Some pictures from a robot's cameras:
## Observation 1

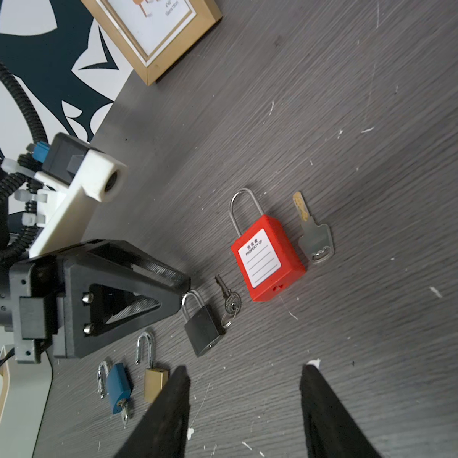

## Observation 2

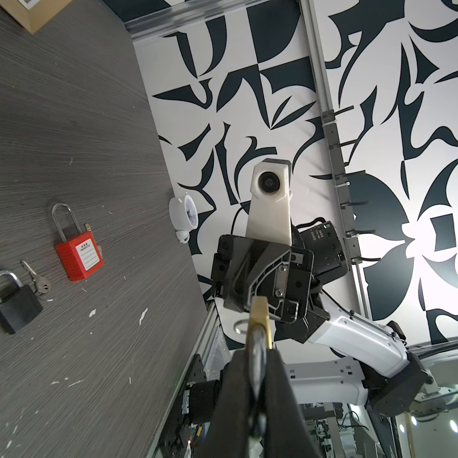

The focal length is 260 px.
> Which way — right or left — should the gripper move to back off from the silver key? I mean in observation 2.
right
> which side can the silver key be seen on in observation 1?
right
